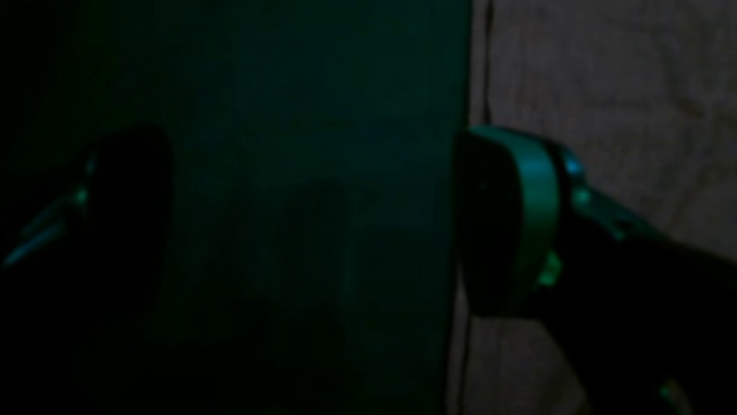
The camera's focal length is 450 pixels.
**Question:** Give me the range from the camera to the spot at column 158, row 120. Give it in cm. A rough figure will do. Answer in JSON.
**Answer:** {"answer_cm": 17}

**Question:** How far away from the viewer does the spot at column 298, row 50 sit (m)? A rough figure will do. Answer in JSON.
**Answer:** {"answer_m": 0.18}

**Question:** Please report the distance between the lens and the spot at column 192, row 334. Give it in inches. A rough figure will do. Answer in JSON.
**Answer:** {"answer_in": 7}

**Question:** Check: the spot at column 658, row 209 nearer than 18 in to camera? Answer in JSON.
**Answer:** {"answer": true}

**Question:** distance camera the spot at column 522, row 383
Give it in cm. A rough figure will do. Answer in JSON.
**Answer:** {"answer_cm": 21}

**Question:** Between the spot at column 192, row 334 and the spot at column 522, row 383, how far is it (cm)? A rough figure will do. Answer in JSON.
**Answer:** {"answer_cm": 15}

